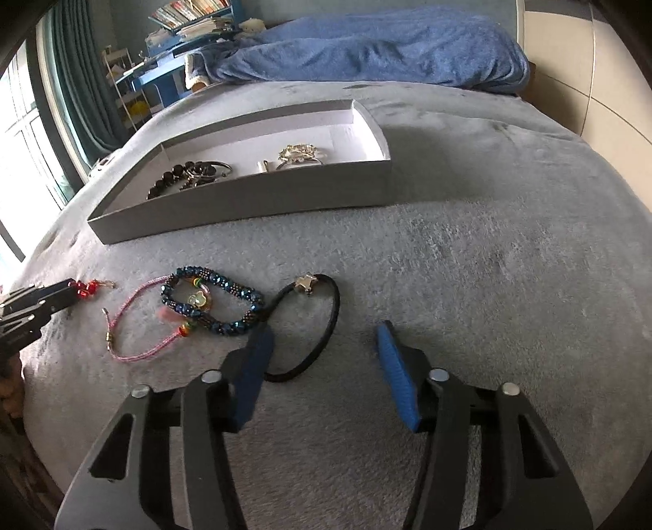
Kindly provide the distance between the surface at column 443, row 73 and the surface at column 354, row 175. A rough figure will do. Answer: It comes to 33 inches.
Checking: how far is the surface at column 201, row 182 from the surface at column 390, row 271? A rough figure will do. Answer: Just about 8 inches.
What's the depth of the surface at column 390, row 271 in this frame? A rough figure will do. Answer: It's 5 inches away.
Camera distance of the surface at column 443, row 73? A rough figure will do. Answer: Depth: 23 inches.
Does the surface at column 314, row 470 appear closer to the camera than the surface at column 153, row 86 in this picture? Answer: Yes.
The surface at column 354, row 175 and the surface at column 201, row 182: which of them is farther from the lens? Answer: The surface at column 201, row 182, by depth.
